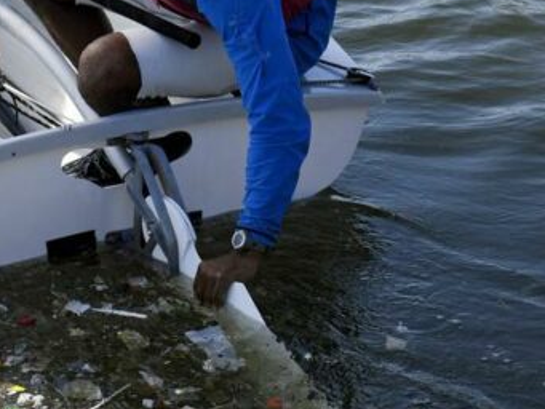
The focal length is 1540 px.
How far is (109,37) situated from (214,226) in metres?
0.91

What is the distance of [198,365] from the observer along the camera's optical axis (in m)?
4.48

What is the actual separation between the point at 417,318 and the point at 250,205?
1202 mm

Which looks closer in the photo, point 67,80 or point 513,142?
point 67,80

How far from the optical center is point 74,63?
501 centimetres

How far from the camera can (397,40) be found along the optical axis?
7.63 m

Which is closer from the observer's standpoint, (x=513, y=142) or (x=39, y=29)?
(x=39, y=29)

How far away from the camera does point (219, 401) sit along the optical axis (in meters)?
4.31

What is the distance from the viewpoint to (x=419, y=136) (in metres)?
6.54

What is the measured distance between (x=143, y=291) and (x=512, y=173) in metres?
1.96

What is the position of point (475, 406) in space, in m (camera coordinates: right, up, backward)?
(0.59, -0.59, -4.46)

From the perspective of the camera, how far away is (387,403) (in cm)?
445

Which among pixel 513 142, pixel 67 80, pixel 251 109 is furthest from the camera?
pixel 513 142

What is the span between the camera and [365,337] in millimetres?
4830

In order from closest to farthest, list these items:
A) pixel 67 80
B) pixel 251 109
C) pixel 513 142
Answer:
pixel 251 109
pixel 67 80
pixel 513 142

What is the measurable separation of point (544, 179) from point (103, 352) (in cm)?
233

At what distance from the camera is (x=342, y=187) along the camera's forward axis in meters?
5.97

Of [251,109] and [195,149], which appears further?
[195,149]

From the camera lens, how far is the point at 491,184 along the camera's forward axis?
6.09 meters

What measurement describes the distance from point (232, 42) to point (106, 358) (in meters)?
1.06

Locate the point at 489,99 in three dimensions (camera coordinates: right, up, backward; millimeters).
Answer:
(971, 467, -6934)

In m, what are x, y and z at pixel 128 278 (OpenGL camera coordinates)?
(-0.46, -0.24, -4.90)

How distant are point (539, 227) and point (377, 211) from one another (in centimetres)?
60
